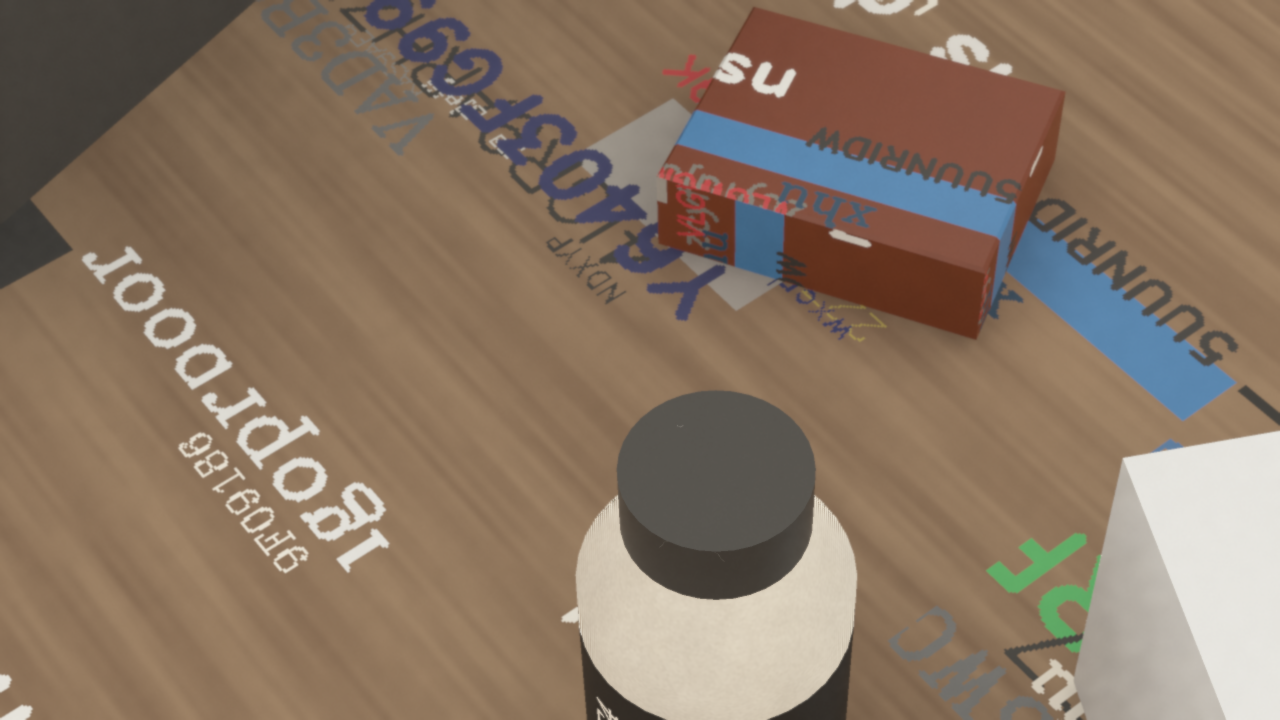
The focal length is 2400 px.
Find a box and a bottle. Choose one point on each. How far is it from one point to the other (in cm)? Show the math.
Box: at (860, 170), depth ≈ 49.6 cm
Bottle: at (716, 573), depth ≈ 35.7 cm
Offset across the image ≈ 7.9 cm
Depth offset = 49.6 − 35.7 = 13.9 cm
Straight-line distance = √(offset across the image² + depth offset²) = √(7.9² + 13.9²) = 16.0 cm
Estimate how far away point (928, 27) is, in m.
0.56
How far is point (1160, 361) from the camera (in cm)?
49.2
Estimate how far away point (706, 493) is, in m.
0.36
